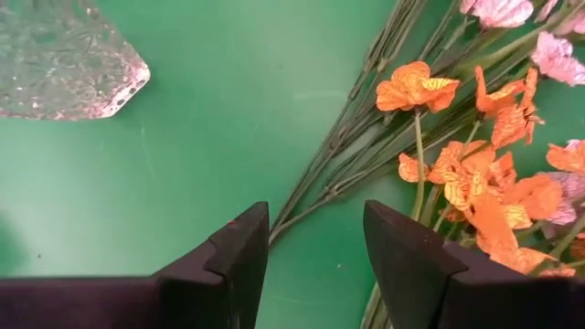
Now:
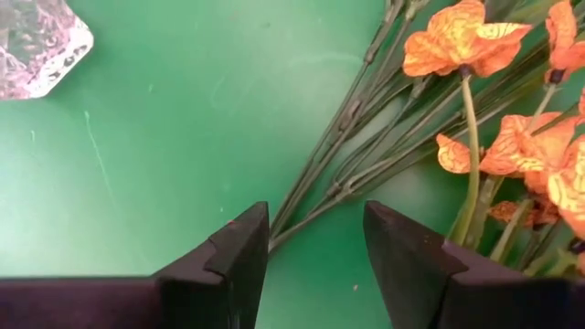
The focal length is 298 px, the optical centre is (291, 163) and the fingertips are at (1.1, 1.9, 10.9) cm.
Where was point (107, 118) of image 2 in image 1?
[156, 133]
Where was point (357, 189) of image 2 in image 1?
[340, 192]
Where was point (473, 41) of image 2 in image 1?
[423, 89]
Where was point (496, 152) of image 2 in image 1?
[437, 167]
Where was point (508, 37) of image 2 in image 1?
[446, 88]
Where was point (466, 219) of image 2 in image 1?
[412, 216]
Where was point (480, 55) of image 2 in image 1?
[427, 98]
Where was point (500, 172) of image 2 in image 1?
[439, 182]
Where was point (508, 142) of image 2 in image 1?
[444, 161]
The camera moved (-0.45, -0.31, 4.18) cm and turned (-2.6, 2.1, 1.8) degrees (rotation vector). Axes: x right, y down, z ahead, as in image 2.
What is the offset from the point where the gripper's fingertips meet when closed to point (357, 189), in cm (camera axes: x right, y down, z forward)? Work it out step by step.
In image 1: (340, 192)
Lens distortion: small
Corrected for the turn = (340, 192) rotated by (2.6, -2.1, -1.8) degrees = (329, 177)
Shift in x = 329 - 357 = -28 px
Pixels from centre = 329 - 291 = 38 px
Depth = (focal length * move right - pixels from centre * move ahead) / shift = (298 * (-0.45) - 38 * 4.18) / (-28) = (-134.1 - 158.84) / (-28) = -292.94 / (-28) = 10.5 cm
Right of the camera = (x - centre x) * depth / focal length = (357 - 291) * 10.5 / 298 = 2.3 cm
Down from the camera = (y - centre y) * depth / focal length = (189 - 163) * 10.5 / 298 = 0.9 cm
From the fingertips = (right, down, depth) - fingertips = (2.3, 0.9, 10.5) - (1.1, 1.9, 10.9) = (1.2, -1.0, -0.4) cm
Between the fingers? maybe
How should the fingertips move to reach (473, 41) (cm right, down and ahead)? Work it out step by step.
In image 1: (423, 89)
Lens distortion: small
Corrected for the turn = (423, 89) rotated by (2.6, -2.1, -1.8) degrees = (409, 72)
Shift in x = 409 - 473 = -64 px
Pixels from centre = 409 - 291 = 118 px
Depth = (focal length * move right - pixels from centre * move ahead) / shift = (298 * (-0.45) - 118 * 4.18) / (-64) = (-134.1 - 493.24) / (-64) = -627.34 / (-64) = 9.8 cm
Right of the camera = (x - centre x) * depth / focal length = (473 - 291) * 9.8 / 298 = 6.0 cm
Down from the camera = (y - centre y) * depth / focal length = (41 - 163) * 9.8 / 298 = -4.0 cm
From the fingertips = (right, down, depth) - fingertips = (6.0, -4.0, 9.8) - (1.1, 1.9, 10.9) = (4.9, -5.9, -1.1) cm
Between the fingers? no
